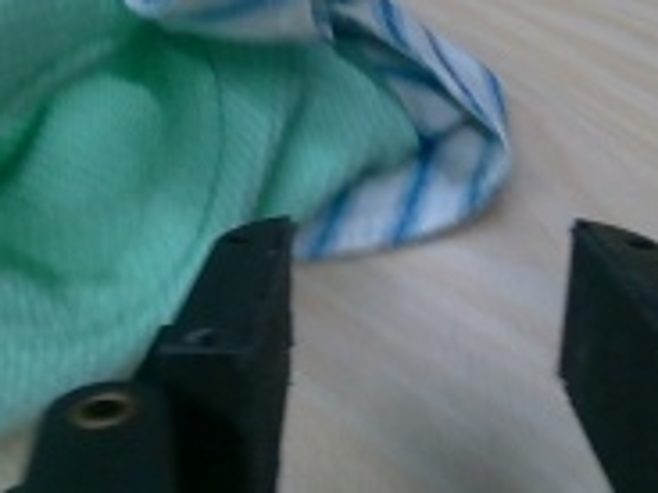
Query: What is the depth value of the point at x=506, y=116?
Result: Depth: 166 mm.
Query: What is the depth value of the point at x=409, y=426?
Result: Depth: 139 mm.
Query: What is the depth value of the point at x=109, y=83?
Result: Depth: 138 mm.
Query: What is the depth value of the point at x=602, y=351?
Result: Depth: 89 mm.
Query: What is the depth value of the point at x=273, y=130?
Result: Depth: 144 mm.
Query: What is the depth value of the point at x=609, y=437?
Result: Depth: 87 mm.
